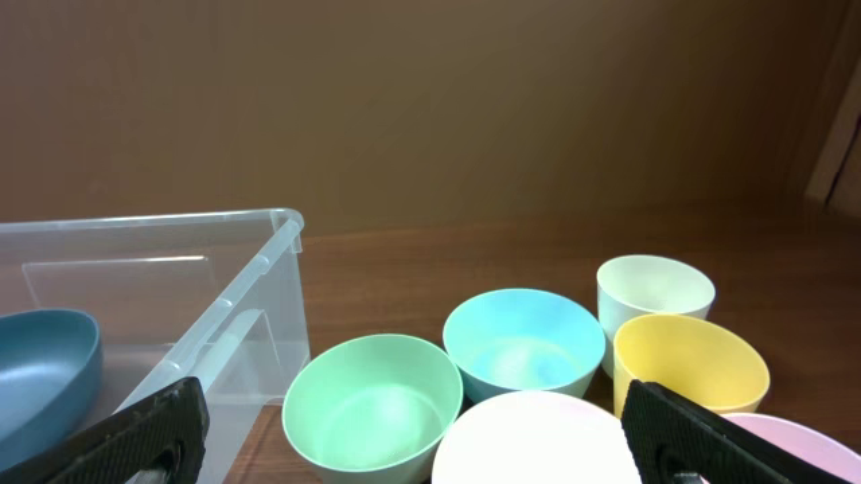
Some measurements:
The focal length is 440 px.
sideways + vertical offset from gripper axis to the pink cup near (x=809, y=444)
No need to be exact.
right by 17 centimeters, down by 9 centimeters
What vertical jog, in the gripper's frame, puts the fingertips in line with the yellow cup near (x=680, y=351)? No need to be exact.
down by 11 centimeters
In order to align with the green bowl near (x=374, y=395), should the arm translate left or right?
left
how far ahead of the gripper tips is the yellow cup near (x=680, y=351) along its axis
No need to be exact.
approx. 15 centimeters
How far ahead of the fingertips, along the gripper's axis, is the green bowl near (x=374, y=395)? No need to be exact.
approx. 19 centimeters
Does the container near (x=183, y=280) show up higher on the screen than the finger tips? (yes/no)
yes
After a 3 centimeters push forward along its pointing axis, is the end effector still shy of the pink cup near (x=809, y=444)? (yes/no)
yes
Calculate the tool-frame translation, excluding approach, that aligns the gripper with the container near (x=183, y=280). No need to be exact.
left by 22 centimeters, down by 12 centimeters
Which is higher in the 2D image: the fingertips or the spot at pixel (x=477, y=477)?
the fingertips
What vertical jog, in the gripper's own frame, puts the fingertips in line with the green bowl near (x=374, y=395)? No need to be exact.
down by 18 centimeters
